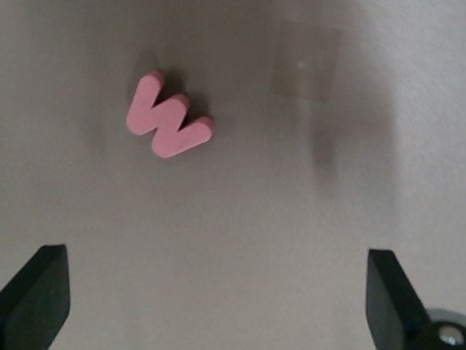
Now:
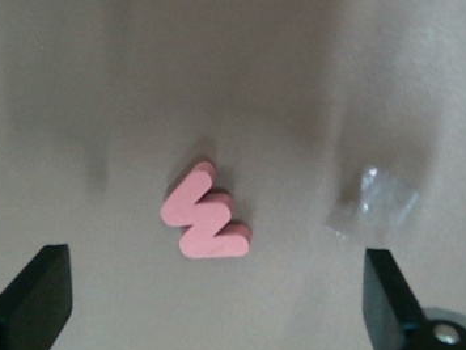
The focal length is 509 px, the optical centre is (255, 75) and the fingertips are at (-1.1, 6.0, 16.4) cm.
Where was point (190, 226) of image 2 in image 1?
[156, 128]
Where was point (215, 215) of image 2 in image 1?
[173, 112]
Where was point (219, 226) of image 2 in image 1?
[180, 120]
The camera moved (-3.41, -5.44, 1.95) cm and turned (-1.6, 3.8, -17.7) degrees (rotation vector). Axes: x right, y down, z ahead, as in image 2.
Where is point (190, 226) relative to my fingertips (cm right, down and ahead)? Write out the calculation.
Match in image 1: (156, 128)
Lens distortion: small
Without the rotation = (156, 128) rotated by (1.6, -3.8, 17.7) degrees = (112, 76)
Parallax in y = 76 − 226 = -150 px
Pixels from centre = 76 − 75 = 1 px
Depth = (focal length × move down − pixels from centre × move ahead) ÷ parallax = (509 × (-5.44) − 1 × 1.95) ÷ (-150) = (-2768.96 − 1.95) ÷ (-150) = -2770.91 ÷ (-150) = 18.5 cm
Right of the camera = (x − centre x) × depth ÷ focal length = (190 − 255) × 18.5 ÷ 509 = -2.4 cm
Down from the camera = (y − centre y) × depth ÷ focal length = (226 − 75) × 18.5 ÷ 509 = 5.5 cm
Offset = (right, down, depth) − fingertips = (-2.4, 5.5, 18.5) − (-1.1, 6.0, 16.4) = (-1.3, -0.5, 2.1) cm
Would the fingertips close on that exact spot? no
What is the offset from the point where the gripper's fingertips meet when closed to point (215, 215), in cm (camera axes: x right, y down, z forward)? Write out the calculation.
Match in image 1: (173, 112)
Lens distortion: small
Without the rotation = (173, 112) rotated by (1.6, -3.8, 17.7) degrees = (133, 66)
Parallax in y = 66 − 215 = -149 px
Pixels from centre = 66 − 75 = -9 px
Depth = (focal length × move down − pixels from centre × move ahead) ÷ parallax = (509 × (-5.44) − (-9) × 1.95) ÷ (-149) = (-2768.96 − (-17.55)) ÷ (-149) = -2751.41 ÷ (-149) = 18.5 cm
Right of the camera = (x − centre x) × depth ÷ focal length = (215 − 255) × 18.5 ÷ 509 = -1.5 cm
Down from the camera = (y − centre y) × depth ÷ focal length = (215 − 75) × 18.5 ÷ 509 = 5.1 cm
Offset = (right, down, depth) − fingertips = (-1.5, 5.1, 18.5) − (-1.1, 6.0, 16.4) = (-0.4, -0.9, 2.1) cm
Would the fingertips close on that exact spot? no
